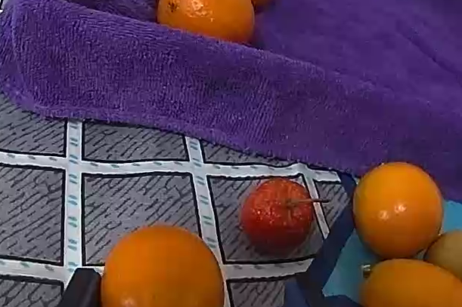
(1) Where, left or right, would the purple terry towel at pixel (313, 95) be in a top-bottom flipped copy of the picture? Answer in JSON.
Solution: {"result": "right"}
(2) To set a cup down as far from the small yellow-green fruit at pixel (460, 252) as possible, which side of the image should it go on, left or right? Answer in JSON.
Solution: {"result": "left"}
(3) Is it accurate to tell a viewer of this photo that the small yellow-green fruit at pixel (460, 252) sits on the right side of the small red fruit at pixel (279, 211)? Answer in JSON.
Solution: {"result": "yes"}
